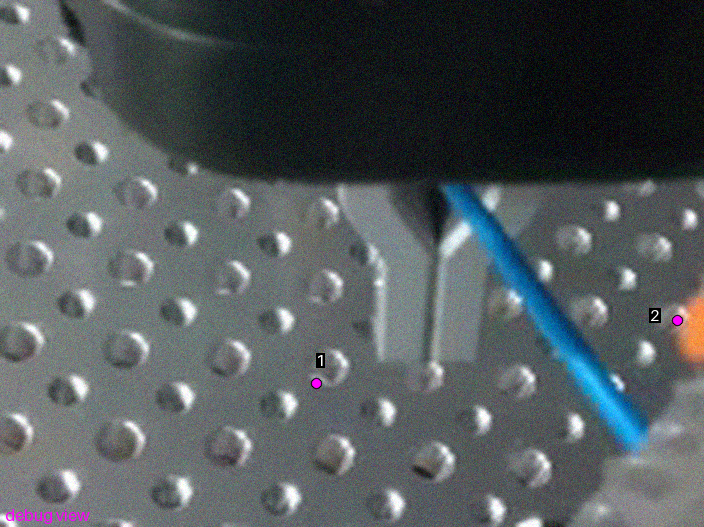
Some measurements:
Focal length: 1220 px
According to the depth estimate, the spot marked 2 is 28 cm from the camera.
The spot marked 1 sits 24 cm from the camera.
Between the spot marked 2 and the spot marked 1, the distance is 9 cm.
